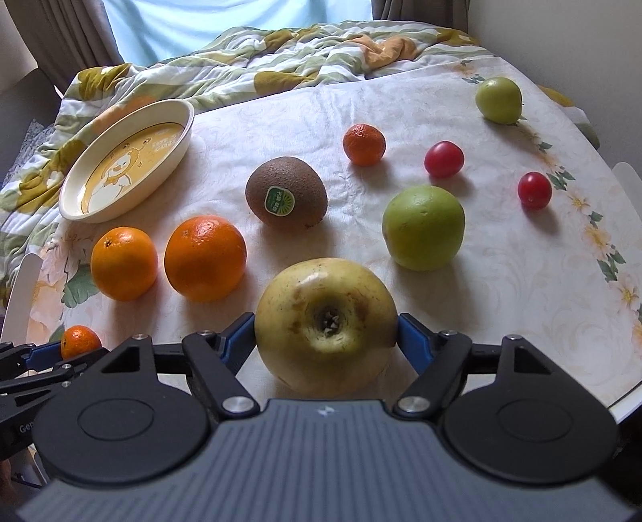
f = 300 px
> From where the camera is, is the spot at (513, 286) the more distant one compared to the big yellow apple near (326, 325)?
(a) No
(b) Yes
(b) Yes
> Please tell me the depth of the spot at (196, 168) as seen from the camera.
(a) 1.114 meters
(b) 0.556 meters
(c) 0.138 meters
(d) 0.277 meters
(d) 0.277 meters
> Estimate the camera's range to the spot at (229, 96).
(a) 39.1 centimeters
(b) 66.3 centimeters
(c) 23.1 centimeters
(b) 66.3 centimeters
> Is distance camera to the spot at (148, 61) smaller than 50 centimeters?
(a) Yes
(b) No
(b) No
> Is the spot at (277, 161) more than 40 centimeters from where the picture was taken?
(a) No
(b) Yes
(a) No
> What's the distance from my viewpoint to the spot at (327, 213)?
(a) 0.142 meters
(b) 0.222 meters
(b) 0.222 meters
